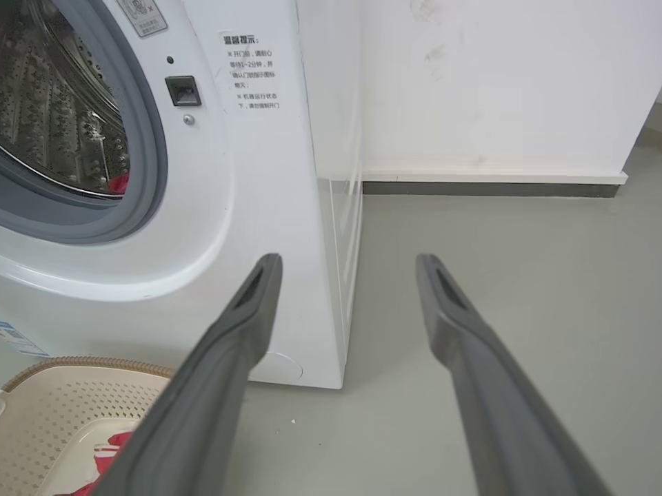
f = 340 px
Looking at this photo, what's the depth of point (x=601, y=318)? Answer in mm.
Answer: I'd say 609 mm.
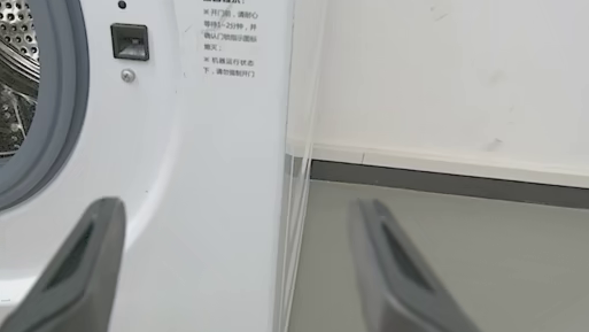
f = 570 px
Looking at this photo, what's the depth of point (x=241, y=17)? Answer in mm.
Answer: I'd say 299 mm.
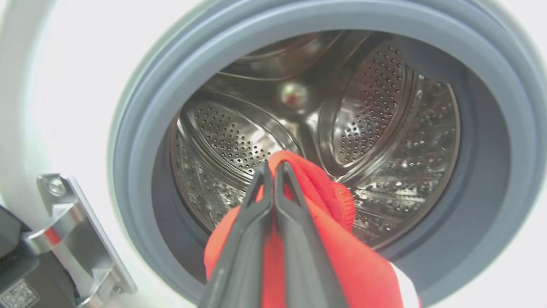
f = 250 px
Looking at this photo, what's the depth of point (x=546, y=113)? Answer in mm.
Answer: I'd say 159 mm.
